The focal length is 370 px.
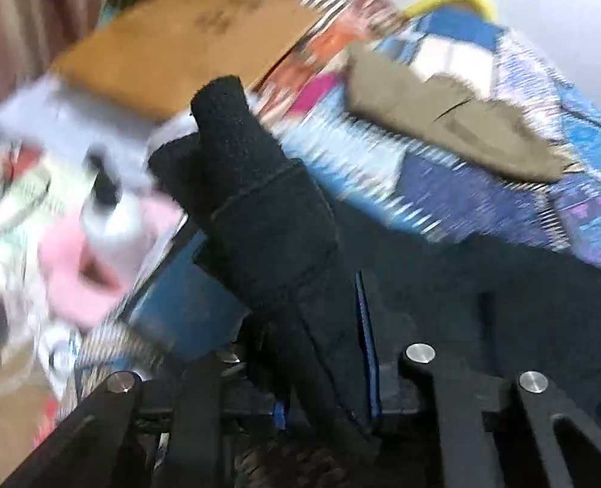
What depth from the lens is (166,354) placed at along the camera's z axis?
18.9 cm

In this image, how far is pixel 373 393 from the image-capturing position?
74 mm

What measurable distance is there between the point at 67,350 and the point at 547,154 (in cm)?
67.7

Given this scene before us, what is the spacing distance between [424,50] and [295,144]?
0.493 meters

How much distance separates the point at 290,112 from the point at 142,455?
1.361 feet

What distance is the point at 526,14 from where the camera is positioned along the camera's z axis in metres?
1.146

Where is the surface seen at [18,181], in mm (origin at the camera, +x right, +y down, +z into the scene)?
(-410, -71, 417)

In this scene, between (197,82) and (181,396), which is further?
(197,82)

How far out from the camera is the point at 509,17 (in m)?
1.193

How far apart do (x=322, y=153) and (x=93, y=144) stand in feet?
1.206

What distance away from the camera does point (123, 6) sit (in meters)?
1.333

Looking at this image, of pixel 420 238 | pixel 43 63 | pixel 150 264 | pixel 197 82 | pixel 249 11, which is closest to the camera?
pixel 150 264

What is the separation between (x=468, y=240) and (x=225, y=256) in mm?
260

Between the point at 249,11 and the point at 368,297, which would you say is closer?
the point at 368,297

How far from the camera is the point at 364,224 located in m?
0.253

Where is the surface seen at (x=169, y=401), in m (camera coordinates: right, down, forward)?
(-0.028, 0.035, 0.072)

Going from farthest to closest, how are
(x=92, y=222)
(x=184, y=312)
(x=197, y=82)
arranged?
(x=197, y=82)
(x=92, y=222)
(x=184, y=312)

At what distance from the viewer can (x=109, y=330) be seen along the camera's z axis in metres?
0.193

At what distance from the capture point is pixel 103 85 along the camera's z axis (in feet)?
1.452

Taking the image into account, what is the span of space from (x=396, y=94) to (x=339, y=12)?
1.927 ft

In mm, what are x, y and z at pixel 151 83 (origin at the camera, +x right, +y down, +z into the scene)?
(-216, -220, 462)

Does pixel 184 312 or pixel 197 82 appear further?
pixel 197 82

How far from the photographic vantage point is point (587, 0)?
957 millimetres
